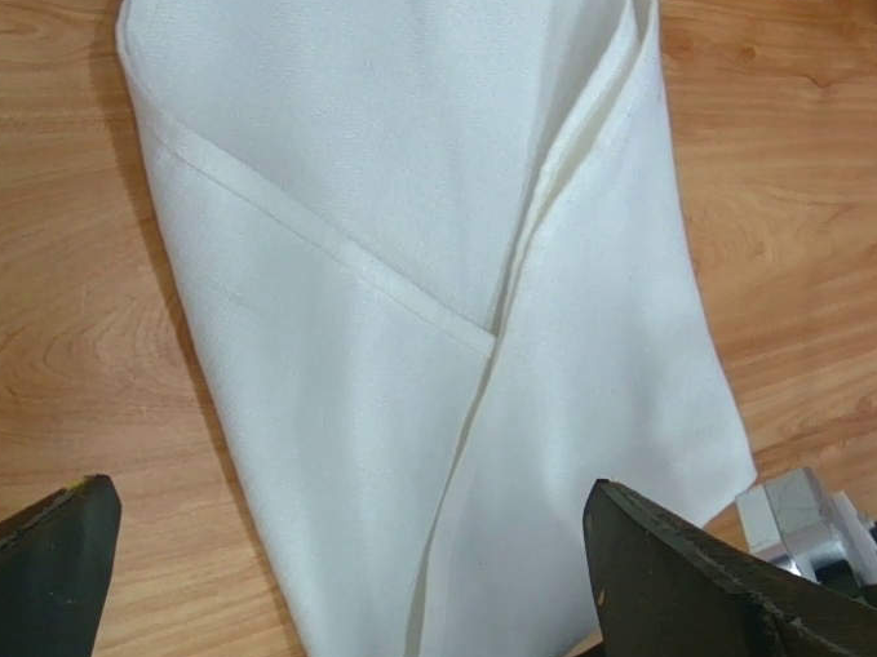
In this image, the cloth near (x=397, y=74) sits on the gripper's right.
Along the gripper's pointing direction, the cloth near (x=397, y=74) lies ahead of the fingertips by 0.184 metres.
